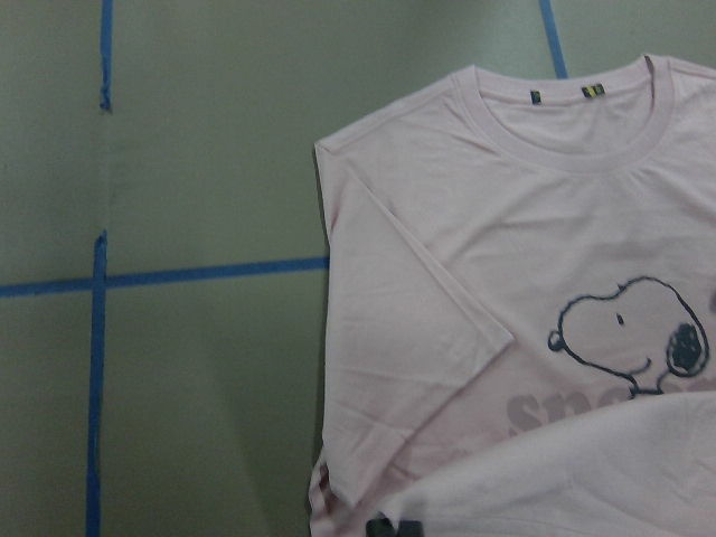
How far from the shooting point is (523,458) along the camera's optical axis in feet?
0.851

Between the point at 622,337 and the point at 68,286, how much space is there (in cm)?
43.6

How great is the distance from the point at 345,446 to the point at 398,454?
0.040 metres

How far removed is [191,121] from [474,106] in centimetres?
24.5

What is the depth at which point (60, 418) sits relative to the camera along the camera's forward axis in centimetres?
38.5

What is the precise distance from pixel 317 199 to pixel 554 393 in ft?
0.789

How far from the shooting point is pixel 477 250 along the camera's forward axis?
42.2 cm

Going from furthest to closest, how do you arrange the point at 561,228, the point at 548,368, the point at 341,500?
1. the point at 561,228
2. the point at 548,368
3. the point at 341,500

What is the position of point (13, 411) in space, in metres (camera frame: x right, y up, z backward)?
(-0.256, -0.104, -0.385)

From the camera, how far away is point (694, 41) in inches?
18.70

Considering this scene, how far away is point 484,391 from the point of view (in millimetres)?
393

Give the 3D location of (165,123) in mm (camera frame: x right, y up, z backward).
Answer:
(-166, 127, -446)

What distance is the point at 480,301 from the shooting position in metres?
0.411

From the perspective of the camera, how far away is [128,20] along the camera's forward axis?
469mm

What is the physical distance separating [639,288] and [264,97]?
1.148 ft

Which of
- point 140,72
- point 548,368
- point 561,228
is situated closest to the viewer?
point 548,368

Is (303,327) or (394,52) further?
(394,52)

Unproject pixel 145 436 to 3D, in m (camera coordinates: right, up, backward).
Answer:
(-0.157, -0.122, -0.383)

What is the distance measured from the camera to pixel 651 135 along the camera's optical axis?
0.450 meters

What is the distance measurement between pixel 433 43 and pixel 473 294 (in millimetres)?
233

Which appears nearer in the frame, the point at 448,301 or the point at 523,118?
the point at 448,301

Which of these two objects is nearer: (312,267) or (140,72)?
(312,267)

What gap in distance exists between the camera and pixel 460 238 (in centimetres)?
42.4
